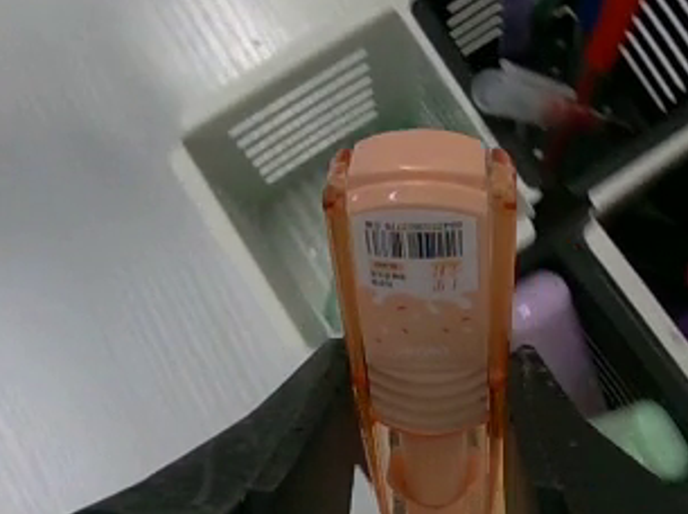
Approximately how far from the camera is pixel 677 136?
247mm

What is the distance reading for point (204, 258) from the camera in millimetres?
365

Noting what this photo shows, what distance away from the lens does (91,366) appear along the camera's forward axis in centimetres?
36.4

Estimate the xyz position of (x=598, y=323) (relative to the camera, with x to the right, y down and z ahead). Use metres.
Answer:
(0.074, 0.019, 0.249)

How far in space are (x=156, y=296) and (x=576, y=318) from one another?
0.595 ft

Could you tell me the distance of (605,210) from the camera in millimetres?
261

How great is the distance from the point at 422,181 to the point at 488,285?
0.018m

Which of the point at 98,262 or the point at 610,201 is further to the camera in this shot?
the point at 98,262

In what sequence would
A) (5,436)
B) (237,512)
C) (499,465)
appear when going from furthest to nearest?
(5,436), (499,465), (237,512)

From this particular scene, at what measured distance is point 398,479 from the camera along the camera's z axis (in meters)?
0.151

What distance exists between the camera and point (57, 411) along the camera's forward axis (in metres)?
0.362

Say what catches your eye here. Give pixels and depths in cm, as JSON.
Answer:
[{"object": "barcode", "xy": [418, 242], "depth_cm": 11.8}, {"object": "orange marker", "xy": [418, 359], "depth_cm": 13.2}, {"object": "containers", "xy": [625, 167], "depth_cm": 24.7}]

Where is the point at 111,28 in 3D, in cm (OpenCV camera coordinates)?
(-9.5, -9.6, 38.4)

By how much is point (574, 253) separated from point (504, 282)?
5.03 inches

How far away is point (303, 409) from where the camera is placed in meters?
0.112

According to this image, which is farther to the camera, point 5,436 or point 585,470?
point 5,436

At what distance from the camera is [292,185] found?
0.354 m

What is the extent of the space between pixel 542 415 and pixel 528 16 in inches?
7.79
